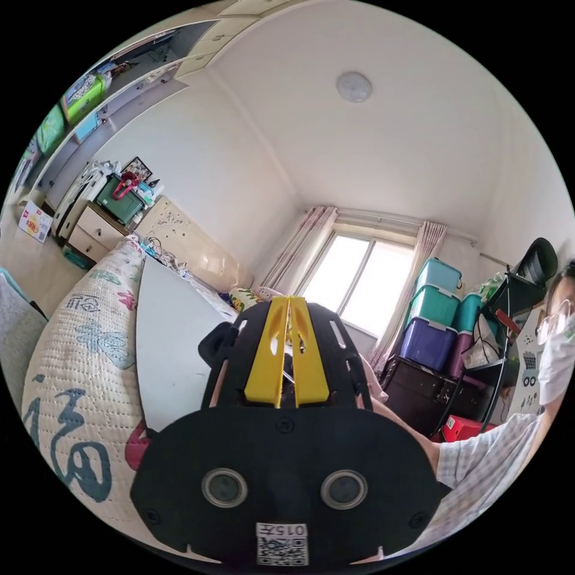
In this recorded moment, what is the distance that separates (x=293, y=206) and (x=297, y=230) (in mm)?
716

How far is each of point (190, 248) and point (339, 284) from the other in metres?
2.282

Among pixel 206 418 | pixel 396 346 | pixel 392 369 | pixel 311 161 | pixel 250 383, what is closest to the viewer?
pixel 206 418

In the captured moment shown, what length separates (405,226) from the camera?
2.254 meters

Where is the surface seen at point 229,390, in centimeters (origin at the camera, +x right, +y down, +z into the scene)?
(-2.5, 4.1, 6.1)

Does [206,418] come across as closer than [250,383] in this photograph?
Yes

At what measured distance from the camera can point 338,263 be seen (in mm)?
2778

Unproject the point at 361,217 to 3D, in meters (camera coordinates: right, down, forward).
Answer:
(1.316, -1.382, 2.736)

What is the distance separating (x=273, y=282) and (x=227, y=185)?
173.2 cm

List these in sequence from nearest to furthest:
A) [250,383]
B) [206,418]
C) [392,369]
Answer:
[206,418] < [250,383] < [392,369]

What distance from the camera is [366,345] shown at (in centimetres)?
181.4

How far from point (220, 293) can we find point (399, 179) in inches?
119.84

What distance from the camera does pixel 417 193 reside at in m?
1.719

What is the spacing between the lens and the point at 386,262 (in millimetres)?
2367

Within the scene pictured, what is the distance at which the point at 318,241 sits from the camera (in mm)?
2833

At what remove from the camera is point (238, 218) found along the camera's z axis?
2.528 m

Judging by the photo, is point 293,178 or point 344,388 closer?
point 344,388

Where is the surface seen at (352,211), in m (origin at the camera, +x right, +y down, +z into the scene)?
(1.185, -1.547, 2.822)

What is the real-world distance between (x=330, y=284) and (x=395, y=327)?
1295 mm

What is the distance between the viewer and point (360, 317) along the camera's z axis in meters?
2.188

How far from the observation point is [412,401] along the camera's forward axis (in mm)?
883

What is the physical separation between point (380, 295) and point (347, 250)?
1.063 m
